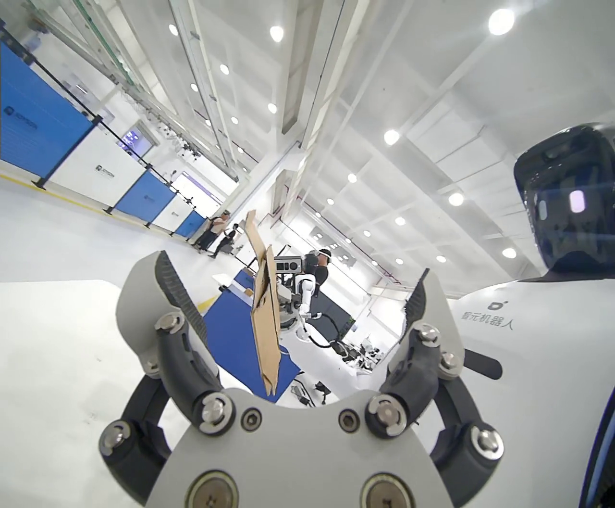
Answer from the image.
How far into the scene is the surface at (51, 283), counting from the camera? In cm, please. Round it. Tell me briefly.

Roughly 48 cm from the viewpoint.

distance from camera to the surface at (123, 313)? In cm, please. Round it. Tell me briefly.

8 cm, roughly.

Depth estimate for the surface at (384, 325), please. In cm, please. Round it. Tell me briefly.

It's roughly 651 cm from the lens.

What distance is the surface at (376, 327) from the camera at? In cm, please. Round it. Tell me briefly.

It's 655 cm away.

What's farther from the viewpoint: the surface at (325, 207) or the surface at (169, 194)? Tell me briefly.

That's the surface at (325, 207).

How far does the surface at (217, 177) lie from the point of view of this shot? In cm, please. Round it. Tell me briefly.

The depth is 647 cm.

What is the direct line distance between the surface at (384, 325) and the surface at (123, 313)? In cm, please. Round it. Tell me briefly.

They're about 715 cm apart.

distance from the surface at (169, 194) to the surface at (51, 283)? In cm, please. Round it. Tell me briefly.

Straight line: 488 cm.

